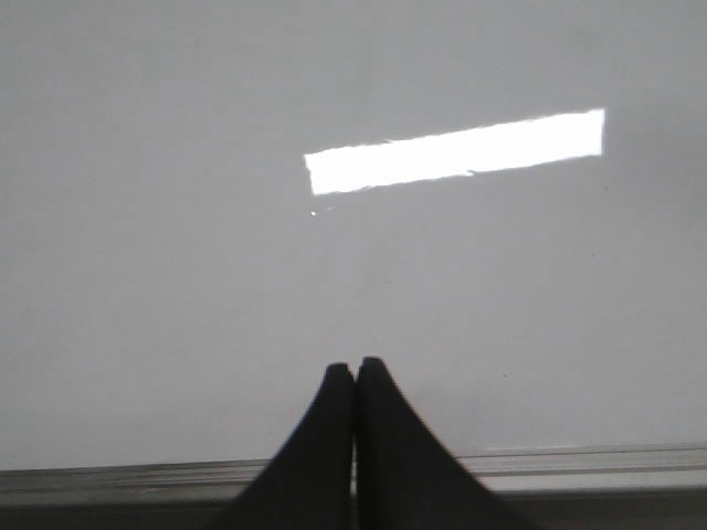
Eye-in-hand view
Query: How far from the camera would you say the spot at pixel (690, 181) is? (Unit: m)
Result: 0.279 m
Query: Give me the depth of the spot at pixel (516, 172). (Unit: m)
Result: 0.296 m
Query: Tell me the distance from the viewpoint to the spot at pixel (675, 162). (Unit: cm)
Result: 28.3 cm
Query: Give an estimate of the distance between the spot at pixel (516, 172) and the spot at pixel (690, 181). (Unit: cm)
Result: 8.6 cm
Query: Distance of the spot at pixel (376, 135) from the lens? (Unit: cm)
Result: 31.6 cm
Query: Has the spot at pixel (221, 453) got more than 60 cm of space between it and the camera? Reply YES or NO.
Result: NO
